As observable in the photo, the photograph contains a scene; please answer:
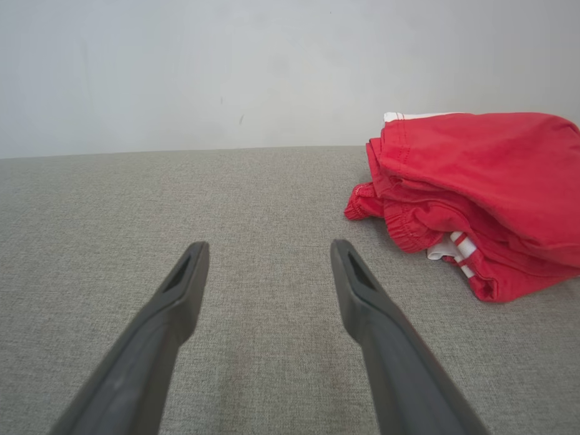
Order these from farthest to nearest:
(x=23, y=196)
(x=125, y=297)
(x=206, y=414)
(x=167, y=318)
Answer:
1. (x=23, y=196)
2. (x=125, y=297)
3. (x=206, y=414)
4. (x=167, y=318)

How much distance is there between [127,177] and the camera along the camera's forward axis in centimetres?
33.1

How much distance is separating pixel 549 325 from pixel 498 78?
49.4 cm

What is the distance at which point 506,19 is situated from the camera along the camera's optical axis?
0.474m

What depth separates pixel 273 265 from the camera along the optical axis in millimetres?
221

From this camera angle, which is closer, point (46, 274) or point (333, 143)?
point (46, 274)

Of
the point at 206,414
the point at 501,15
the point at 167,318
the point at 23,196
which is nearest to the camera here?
the point at 167,318

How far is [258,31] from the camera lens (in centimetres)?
48.9

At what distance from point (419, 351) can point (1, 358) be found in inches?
9.14

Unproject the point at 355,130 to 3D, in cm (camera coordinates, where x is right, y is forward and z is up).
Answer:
(12.2, 57.7, 16.3)

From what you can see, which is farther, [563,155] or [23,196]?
[23,196]

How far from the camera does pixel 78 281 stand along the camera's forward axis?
210mm

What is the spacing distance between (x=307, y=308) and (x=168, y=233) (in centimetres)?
13.2

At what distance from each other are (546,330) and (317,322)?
0.137 meters

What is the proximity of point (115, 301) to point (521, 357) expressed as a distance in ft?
0.808

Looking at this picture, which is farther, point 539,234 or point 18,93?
point 18,93

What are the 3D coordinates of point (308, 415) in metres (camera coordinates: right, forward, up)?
(0.009, 0.149, -0.098)

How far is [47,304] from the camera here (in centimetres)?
19.5

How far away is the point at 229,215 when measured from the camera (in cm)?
27.1

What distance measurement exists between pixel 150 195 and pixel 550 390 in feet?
1.079

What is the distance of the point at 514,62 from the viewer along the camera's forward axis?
50.6cm

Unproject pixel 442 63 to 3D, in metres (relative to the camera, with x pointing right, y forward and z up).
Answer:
(0.253, 0.511, 0.256)

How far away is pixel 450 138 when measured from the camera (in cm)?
24.4
